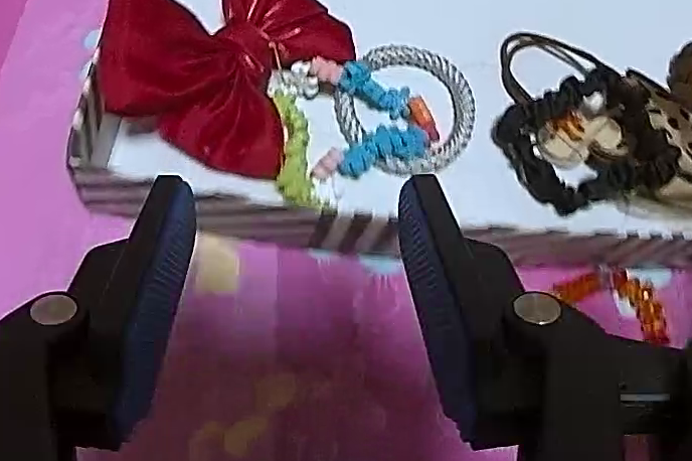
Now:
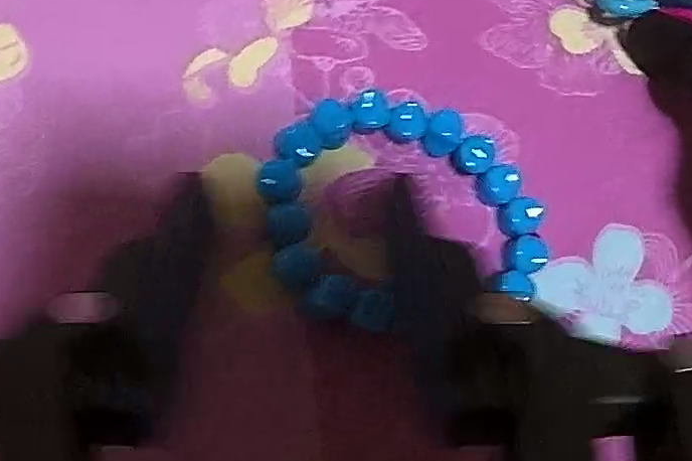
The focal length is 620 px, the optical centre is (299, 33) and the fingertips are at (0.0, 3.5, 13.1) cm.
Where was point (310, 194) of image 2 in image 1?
out of view
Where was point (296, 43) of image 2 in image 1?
[280, 421]
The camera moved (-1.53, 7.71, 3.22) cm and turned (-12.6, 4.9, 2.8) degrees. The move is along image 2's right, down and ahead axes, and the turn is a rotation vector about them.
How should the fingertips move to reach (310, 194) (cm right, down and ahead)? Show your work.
Same point in image 1: out of view, so can't triangulate
Depth by eye ≈ 13.1 cm
Right of the camera = (x − centre x) × depth ÷ focal length = (310 − 299) × 13.1 ÷ 620 = 0.2 cm
Down from the camera = (y − centre y) × depth ÷ focal length = (194 − 33) × 13.1 ÷ 620 = 3.4 cm
Offset = (right, down, depth) − fingertips = (0.2, 3.4, 13.1) − (0.0, 3.5, 13.1) = (0.2, -0.1, 0.0) cm
If I closed now, would that point be between the fingertips? yes
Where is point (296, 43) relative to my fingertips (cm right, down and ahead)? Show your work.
Same point in image 1: (280, 421)
Lens distortion: too large to triangulate
Depth by eye ≈ 14.8 cm
Right of the camera = (x − centre x) × depth ÷ focal length = (296 − 299) × 14.8 ÷ 620 = -0.1 cm
Down from the camera = (y − centre y) × depth ÷ focal length = (43 − 33) × 14.8 ÷ 620 = 0.2 cm
Offset = (right, down, depth) − fingertips = (-0.1, 0.2, 14.8) − (0.0, 3.5, 13.1) = (-0.1, -3.3, 1.7) cm
If I closed now, would that point be between the fingertips? no
